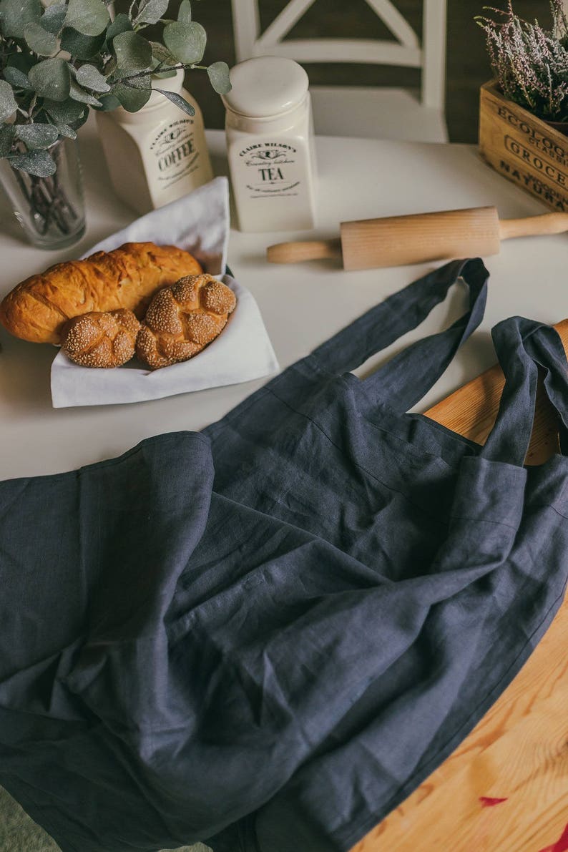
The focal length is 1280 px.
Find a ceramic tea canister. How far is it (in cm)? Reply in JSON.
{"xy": [271, 145], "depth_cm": 129.4}
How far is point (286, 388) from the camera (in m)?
1.25
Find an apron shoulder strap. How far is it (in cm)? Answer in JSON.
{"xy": [401, 321], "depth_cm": 128.5}
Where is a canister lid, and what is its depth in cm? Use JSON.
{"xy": [266, 86], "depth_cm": 127.5}
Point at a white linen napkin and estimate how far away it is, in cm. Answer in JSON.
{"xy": [216, 358], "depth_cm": 122.0}
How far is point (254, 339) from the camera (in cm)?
123.4
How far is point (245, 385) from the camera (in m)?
1.25
